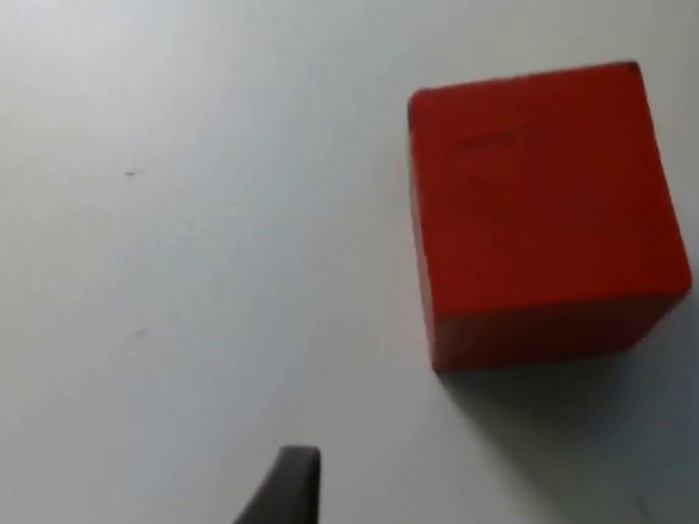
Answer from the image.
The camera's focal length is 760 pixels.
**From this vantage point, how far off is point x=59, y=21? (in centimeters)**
24.0 cm from the camera.

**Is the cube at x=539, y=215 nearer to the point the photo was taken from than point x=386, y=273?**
yep

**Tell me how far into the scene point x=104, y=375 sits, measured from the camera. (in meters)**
I'd say 0.200 m.

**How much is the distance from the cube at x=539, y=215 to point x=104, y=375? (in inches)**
That's roughly 4.7 in.

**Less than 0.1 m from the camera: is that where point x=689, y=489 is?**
nope

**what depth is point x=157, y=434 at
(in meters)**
Roughly 0.194 m.

